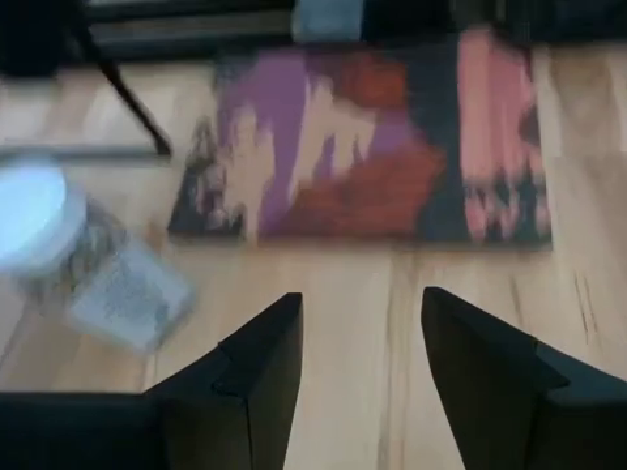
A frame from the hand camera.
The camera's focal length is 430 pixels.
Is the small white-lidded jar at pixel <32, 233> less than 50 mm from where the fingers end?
no

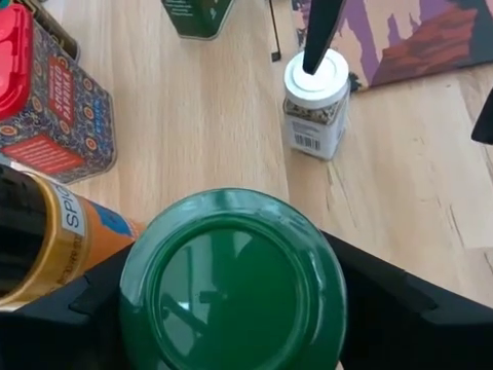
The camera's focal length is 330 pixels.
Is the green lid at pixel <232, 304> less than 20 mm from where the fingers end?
no

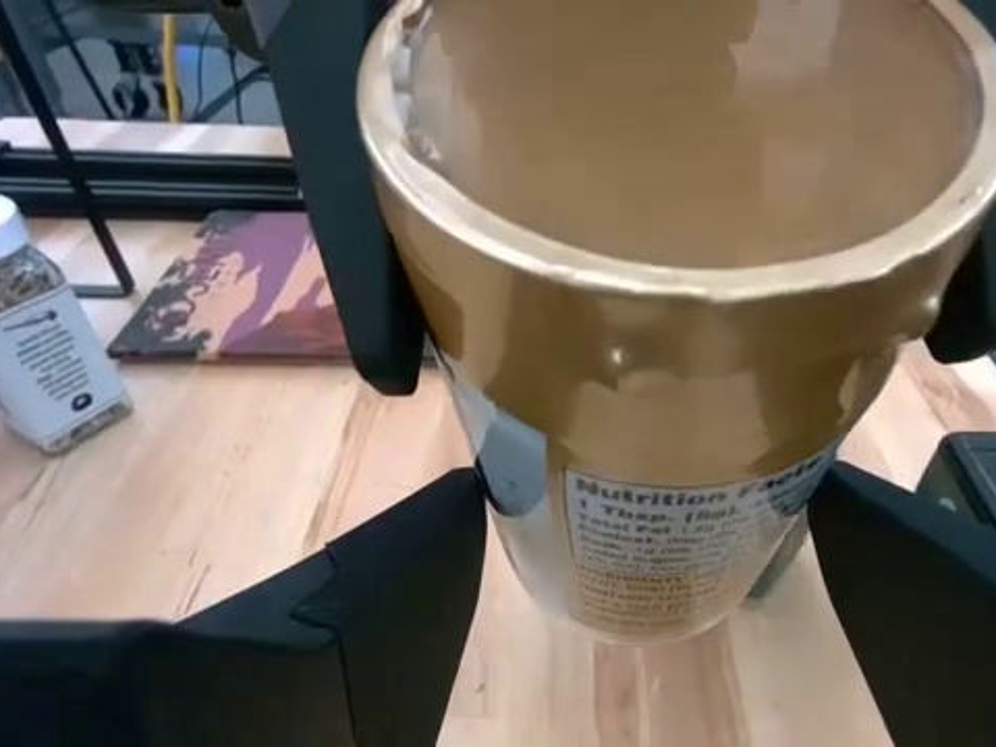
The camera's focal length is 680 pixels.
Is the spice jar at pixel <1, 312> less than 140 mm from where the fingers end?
no

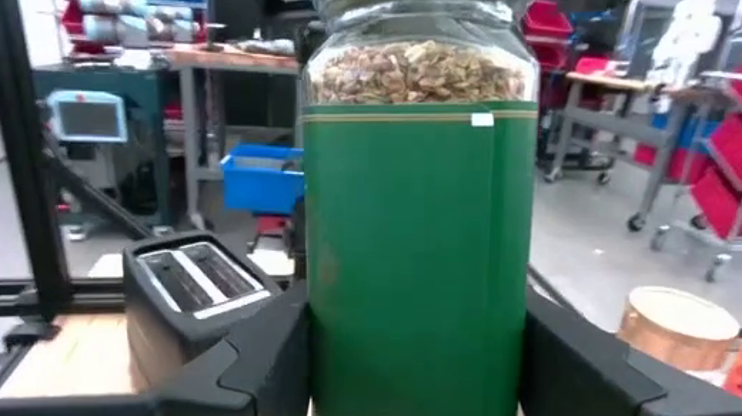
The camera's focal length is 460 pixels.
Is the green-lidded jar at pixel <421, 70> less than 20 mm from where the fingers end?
no

